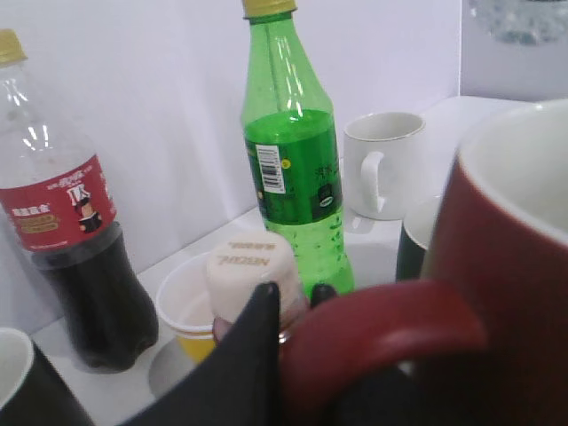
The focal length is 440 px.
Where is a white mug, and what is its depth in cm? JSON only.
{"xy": [385, 179], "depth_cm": 42.6}
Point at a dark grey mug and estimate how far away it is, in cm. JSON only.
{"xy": [419, 221], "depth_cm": 29.9}
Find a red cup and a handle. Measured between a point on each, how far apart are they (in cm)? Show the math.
Red cup: at (480, 326), depth ≈ 6.9 cm
Handle: at (374, 200), depth ≈ 40.9 cm
Offset in the image plane ≈ 5.6 cm
Depth offset = 40.9 - 6.9 = 34.0 cm
Straight-line distance = √(offset in the image plane² + depth offset²) = √(5.6² + 34.0²) = 34.5 cm
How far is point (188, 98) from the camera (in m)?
0.427
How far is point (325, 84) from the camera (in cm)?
54.9
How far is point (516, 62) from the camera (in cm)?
70.6
